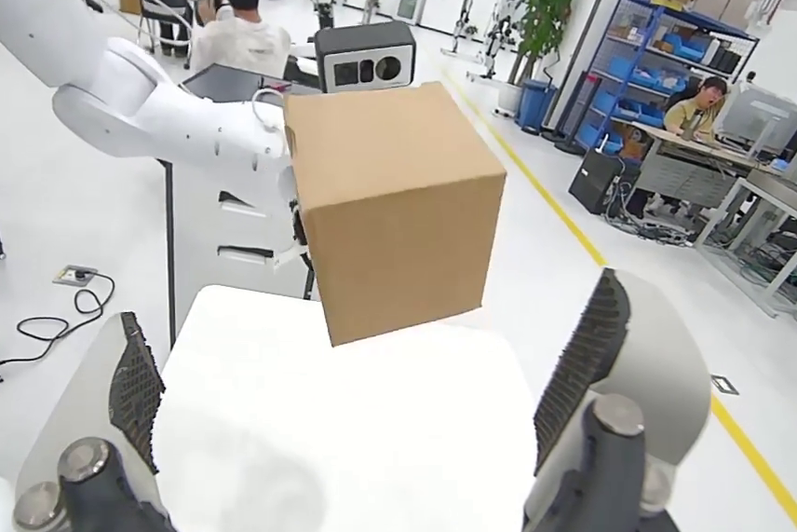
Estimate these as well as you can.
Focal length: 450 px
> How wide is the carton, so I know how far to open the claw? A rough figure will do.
0.08m
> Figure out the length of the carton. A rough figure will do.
0.12m
